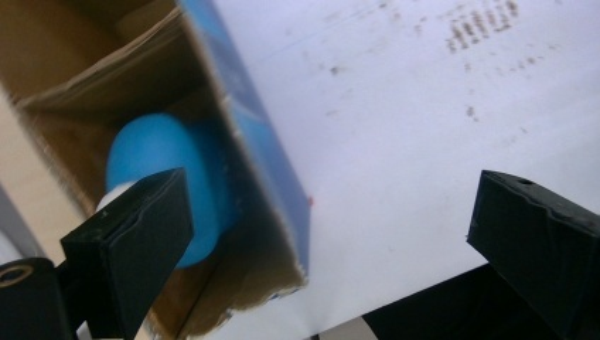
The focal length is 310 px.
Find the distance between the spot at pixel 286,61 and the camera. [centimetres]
30.3 centimetres, roughly.
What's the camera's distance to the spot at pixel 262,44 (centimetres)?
30.0 centimetres from the camera.
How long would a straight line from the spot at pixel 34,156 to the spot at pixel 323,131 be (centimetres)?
It's about 31.8 centimetres.
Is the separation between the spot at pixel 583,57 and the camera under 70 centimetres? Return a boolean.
True
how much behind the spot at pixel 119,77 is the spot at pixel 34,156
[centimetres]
By about 16.7 centimetres.
